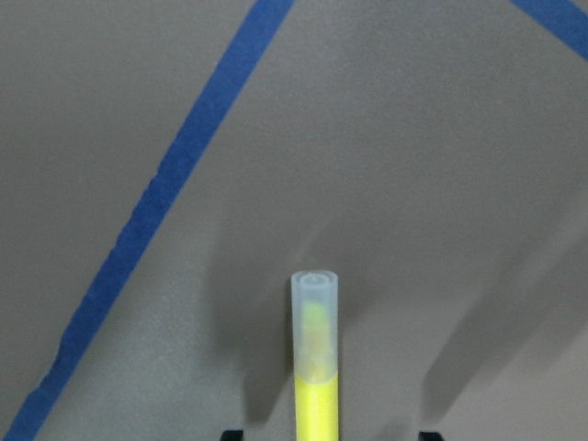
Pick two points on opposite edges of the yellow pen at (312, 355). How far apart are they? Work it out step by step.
Real size ≈ 1.5 cm
Opposite edges: (294, 355), (336, 355)
Apparent size = 336 − 294 = 42 px
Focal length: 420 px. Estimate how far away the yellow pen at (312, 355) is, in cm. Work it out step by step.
Depth = focal length × real size ÷ apparent size = 420 × 1.5 ÷ 42 = 15.0 cm
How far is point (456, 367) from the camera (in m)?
0.159
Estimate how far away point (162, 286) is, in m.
0.150
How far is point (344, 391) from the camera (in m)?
0.162
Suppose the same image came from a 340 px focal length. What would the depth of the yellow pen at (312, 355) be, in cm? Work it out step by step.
Depth = focal length × real size ÷ apparent size = 340 × 1.5 ÷ 42 = 12.1 cm
